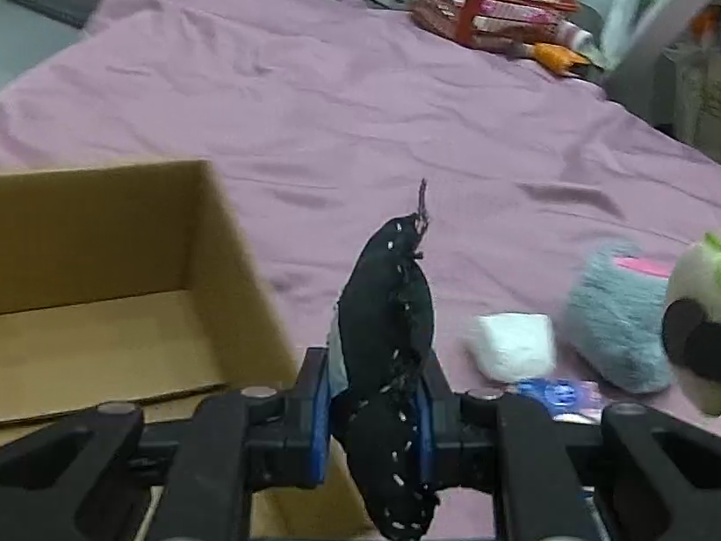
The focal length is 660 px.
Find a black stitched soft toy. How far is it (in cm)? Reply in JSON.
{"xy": [387, 326], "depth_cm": 13.3}
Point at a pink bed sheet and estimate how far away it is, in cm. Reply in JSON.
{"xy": [381, 115], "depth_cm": 55.7}
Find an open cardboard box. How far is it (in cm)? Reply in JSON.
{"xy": [65, 299], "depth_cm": 32.9}
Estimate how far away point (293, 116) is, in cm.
51.9
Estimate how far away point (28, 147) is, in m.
0.409
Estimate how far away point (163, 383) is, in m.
0.316
